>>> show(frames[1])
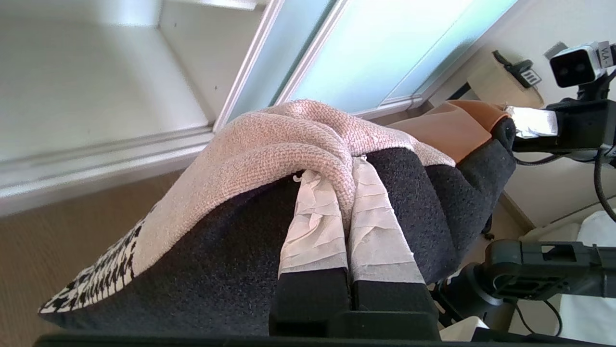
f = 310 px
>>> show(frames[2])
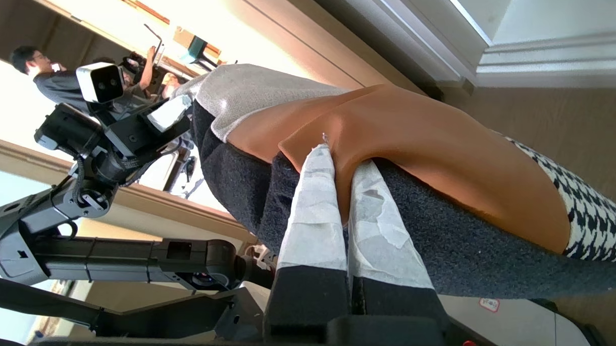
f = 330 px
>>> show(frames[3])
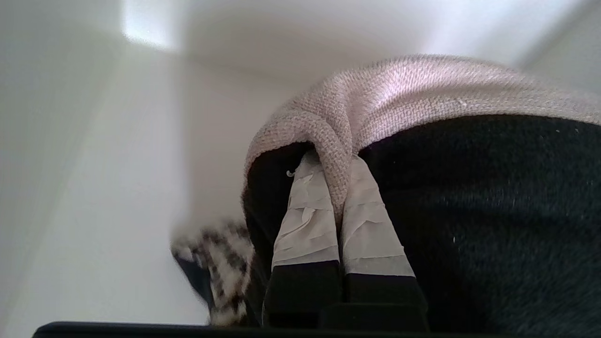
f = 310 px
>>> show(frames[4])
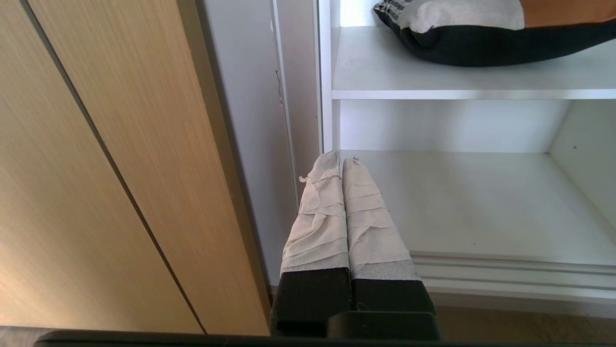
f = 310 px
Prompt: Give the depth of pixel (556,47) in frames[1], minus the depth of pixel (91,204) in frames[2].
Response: 88.4 cm

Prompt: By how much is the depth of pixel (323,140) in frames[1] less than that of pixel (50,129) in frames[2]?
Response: 29.9 cm

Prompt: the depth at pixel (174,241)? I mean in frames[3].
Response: 31.9 cm

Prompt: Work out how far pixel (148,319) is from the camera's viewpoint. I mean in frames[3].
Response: 27.7 cm

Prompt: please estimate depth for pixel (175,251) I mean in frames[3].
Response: 31.5 cm

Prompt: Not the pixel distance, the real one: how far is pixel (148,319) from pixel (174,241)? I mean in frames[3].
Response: 7.5 cm

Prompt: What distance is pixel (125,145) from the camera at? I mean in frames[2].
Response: 40.9 cm

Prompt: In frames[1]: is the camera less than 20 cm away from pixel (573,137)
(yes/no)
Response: no

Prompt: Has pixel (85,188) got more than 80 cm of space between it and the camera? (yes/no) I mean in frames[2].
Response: no

